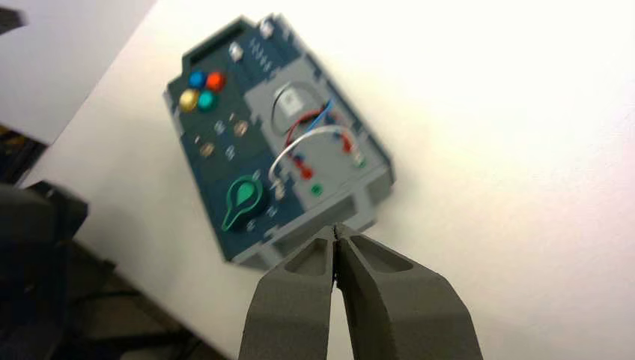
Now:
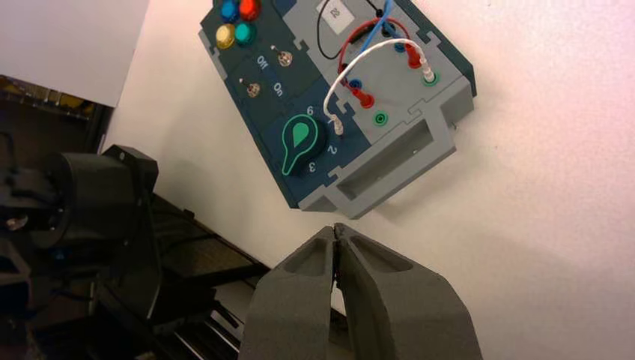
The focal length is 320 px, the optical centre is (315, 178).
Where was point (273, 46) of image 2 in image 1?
[232, 115]
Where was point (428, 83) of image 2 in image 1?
[357, 166]
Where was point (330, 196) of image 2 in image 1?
[264, 254]
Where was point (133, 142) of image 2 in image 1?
[65, 182]
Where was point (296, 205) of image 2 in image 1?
[231, 259]
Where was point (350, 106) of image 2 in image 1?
[291, 176]
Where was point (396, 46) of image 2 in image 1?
[335, 133]
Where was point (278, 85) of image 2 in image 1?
[230, 148]
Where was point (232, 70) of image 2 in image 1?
[189, 129]
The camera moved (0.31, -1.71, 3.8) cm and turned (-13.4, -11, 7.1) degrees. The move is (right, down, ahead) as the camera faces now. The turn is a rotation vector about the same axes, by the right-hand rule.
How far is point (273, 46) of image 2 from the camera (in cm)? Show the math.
Match in image 1: (232, 115)
Lens distortion: small
With the camera's turn undone = (232, 115) rotated by (13.4, 11, -7.1) degrees = (280, 43)
Disparity in x = 280 − 273 = 7 px, too small to triangulate
Depth ≈ 37.6 cm
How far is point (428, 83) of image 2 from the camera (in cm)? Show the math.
Match in image 1: (357, 166)
Lens distortion: small
With the camera's turn undone = (357, 166) rotated by (13.4, 11, -7.1) degrees = (418, 77)
Disparity in x = 418 − 428 = -10 px
Pixels from centre = 418 − 315 = 103 px
Depth = (focal length × move right − pixels from centre × move ahead) ÷ disparity = (320 × 0.31 − 103 × 3.8) ÷ (-10) = (99.2 − 391.4) ÷ (-10) = -292.2 ÷ (-10) = 29.2 cm
